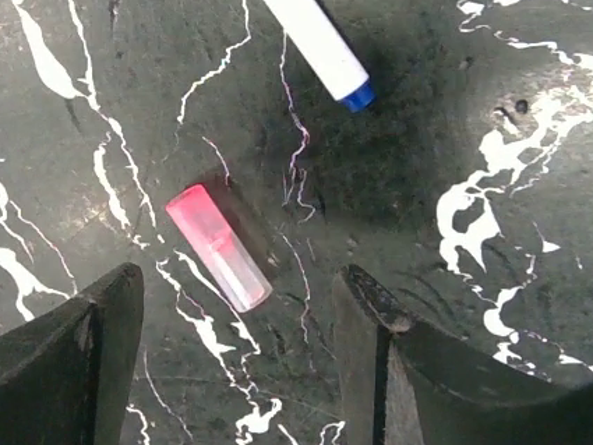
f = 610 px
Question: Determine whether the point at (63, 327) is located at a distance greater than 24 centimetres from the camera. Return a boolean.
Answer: False

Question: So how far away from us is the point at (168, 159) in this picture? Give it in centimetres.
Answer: 17.5 centimetres, roughly.

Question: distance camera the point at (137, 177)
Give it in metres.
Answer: Approximately 0.180 metres.

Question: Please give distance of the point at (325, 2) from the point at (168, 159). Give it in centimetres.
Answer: 6.4 centimetres

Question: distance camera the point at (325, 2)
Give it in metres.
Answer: Maybe 0.146 metres.

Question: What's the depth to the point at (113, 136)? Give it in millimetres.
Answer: About 175 millimetres from the camera.

